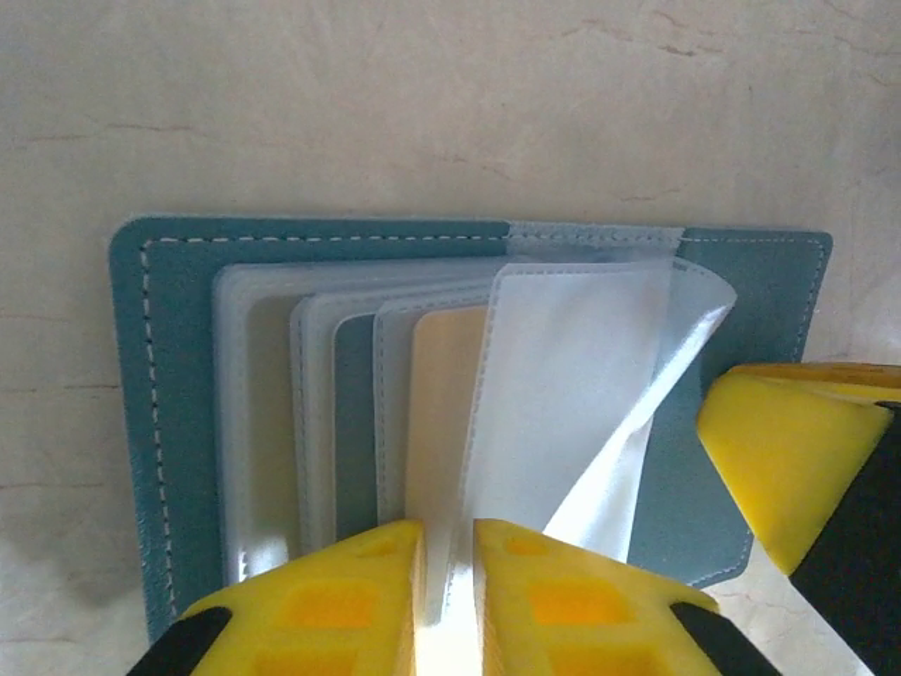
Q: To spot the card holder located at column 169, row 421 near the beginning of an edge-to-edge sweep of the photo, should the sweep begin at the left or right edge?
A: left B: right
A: A: left
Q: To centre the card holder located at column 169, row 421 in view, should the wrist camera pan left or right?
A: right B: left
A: B: left
